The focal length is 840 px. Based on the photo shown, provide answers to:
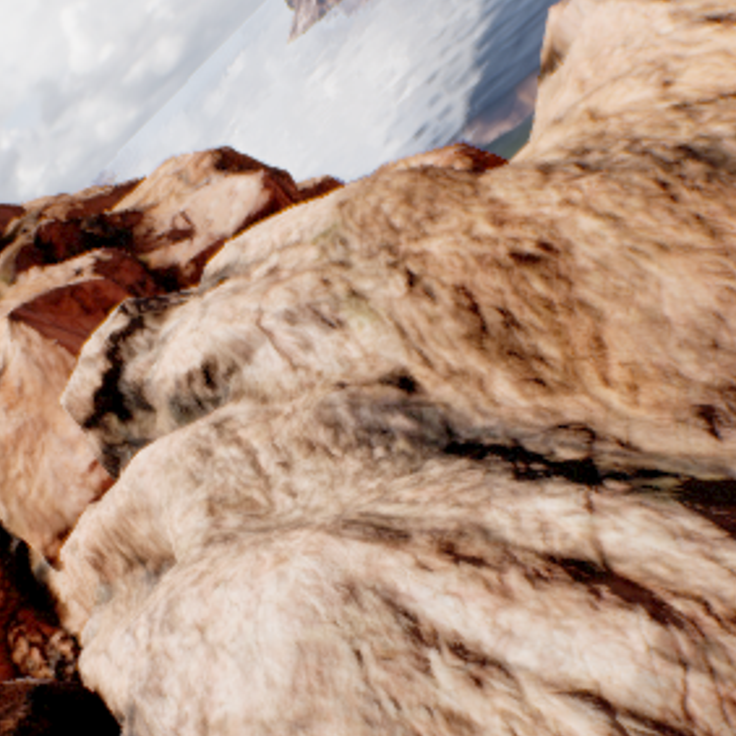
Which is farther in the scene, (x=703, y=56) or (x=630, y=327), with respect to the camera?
(x=703, y=56)

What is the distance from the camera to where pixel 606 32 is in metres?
6.04

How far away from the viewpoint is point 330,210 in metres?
5.18

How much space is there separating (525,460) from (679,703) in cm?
119

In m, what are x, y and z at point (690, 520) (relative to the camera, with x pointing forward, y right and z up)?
(2.93, 1.04, -0.53)

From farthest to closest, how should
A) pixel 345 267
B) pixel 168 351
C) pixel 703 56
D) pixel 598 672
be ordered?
pixel 168 351 > pixel 703 56 > pixel 345 267 > pixel 598 672

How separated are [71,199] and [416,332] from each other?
65.8 meters

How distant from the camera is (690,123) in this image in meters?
4.56

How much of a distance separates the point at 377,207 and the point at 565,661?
3.01 m

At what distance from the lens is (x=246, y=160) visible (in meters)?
55.6

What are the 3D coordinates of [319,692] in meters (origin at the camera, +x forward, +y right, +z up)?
(2.73, -0.16, -1.12)

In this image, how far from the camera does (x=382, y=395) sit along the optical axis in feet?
13.3

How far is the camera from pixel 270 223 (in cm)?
597

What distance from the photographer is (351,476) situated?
3973mm

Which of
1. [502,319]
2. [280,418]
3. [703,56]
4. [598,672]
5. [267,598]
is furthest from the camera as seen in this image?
[703,56]

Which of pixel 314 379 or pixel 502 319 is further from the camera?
pixel 314 379

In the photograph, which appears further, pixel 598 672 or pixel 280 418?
pixel 280 418

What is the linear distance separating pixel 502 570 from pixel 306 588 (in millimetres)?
707

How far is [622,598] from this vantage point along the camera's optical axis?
107 inches

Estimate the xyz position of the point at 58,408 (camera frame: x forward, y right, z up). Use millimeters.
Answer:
(29758, -11488, -1478)

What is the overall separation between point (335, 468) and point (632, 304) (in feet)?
4.79

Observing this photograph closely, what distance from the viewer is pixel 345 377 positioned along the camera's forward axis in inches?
169

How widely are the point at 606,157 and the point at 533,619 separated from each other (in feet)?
8.65
